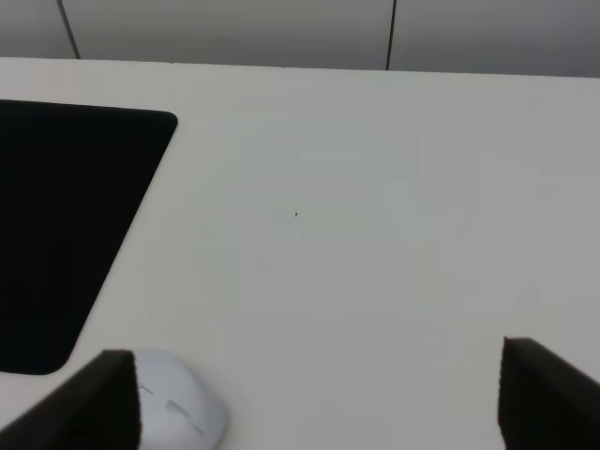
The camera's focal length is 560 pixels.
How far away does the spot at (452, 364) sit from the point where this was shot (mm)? about 395mm
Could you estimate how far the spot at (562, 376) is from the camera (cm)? about 9.7cm
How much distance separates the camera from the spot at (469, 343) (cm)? about 40.5cm
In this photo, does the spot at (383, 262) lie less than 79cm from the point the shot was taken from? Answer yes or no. yes
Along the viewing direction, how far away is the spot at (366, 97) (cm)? about 60.8cm
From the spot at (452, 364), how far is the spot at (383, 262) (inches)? about 3.9in
